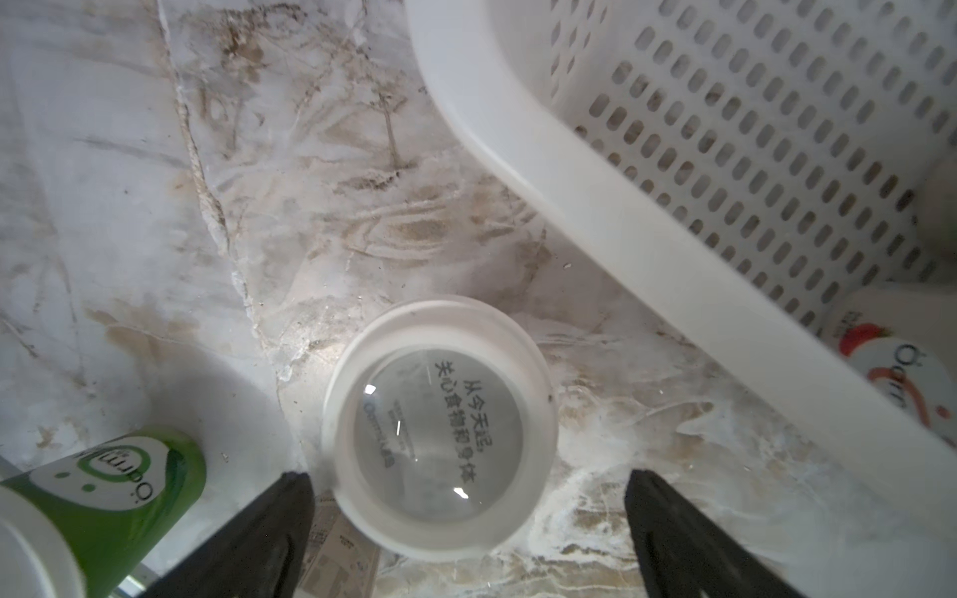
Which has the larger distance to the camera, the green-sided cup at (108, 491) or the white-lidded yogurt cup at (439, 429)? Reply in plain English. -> Of the green-sided cup at (108, 491) and the white-lidded yogurt cup at (439, 429), the one sitting further away is the green-sided cup.
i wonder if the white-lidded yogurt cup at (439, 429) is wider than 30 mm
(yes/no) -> yes
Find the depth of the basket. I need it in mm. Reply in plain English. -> From the viewpoint of this photo, the basket is 59 mm away.
